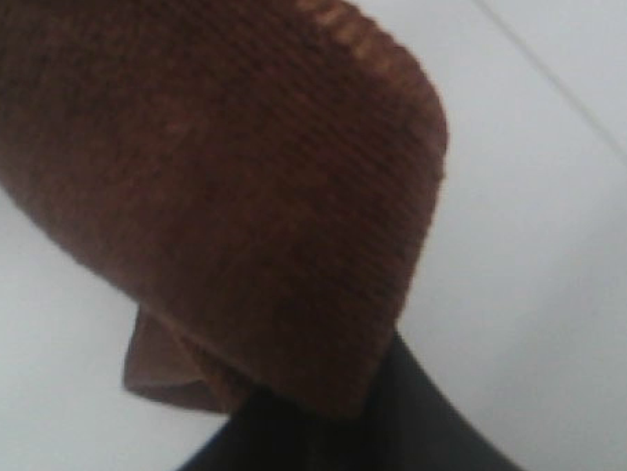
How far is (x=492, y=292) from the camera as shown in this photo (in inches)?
13.56

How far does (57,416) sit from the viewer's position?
0.901ft

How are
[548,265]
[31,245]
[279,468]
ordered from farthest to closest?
[548,265] → [31,245] → [279,468]

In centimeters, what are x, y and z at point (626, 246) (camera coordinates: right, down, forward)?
(17.2, 0.6, 37.8)

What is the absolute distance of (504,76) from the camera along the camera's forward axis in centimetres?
37.8

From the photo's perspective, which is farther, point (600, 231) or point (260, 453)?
point (600, 231)

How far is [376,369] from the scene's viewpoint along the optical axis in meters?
0.093

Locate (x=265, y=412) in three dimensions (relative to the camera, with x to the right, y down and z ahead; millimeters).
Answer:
(-6, 21, 85)

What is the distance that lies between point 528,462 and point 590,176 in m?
0.158

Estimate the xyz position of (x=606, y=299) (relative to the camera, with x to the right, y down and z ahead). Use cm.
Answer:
(15.5, 3.3, 36.6)

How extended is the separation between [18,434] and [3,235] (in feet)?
0.249

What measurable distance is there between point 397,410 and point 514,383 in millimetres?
272

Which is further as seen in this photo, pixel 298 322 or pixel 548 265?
pixel 548 265

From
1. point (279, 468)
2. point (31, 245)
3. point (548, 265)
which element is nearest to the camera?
point (279, 468)

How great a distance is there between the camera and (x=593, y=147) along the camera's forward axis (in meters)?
0.387

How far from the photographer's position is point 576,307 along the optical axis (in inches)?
14.13

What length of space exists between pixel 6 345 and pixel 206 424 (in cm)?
8.2

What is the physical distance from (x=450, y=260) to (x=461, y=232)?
1.6 cm

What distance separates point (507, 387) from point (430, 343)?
0.045 metres

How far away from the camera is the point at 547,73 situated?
388 millimetres

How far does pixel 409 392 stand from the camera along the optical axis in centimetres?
8.9

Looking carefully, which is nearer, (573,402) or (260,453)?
(260,453)

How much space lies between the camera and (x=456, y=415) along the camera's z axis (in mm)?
85
